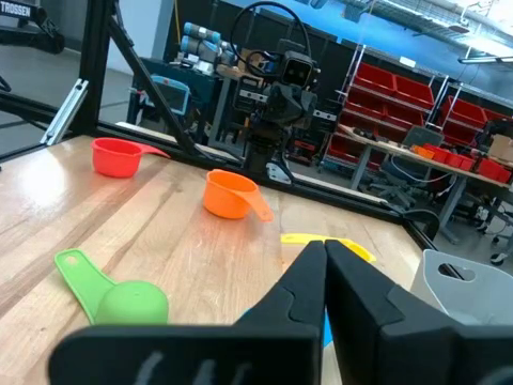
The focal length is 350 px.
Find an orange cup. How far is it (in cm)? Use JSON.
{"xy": [233, 196], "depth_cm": 52.1}
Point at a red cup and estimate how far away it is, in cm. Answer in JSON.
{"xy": [117, 153], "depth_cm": 53.4}
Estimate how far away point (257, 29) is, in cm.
365.4
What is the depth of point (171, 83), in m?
2.550
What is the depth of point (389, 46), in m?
4.845
